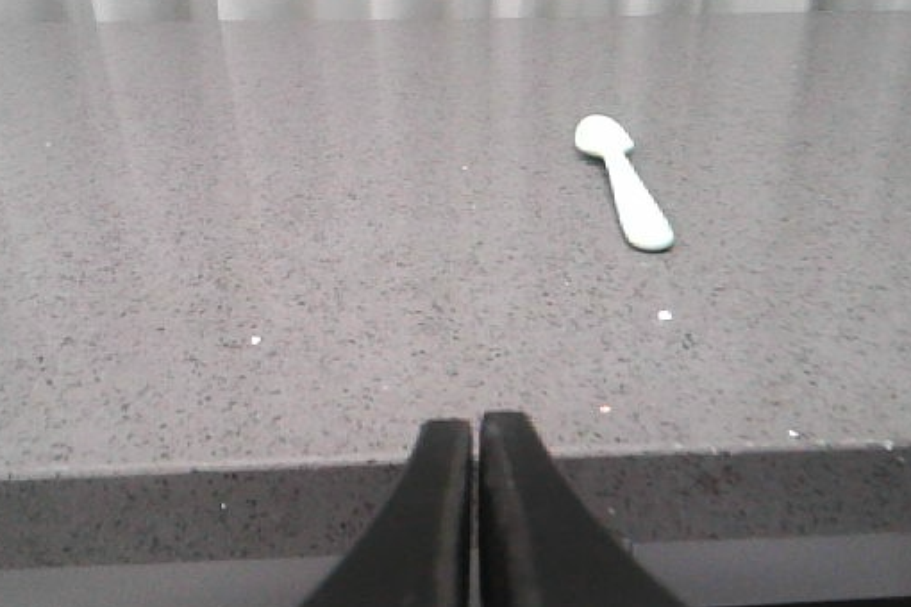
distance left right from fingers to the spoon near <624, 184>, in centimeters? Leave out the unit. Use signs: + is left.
-8.5
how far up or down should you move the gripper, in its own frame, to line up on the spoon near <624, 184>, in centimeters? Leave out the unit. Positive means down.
6.1
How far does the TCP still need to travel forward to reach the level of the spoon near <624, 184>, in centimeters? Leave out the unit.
32.9
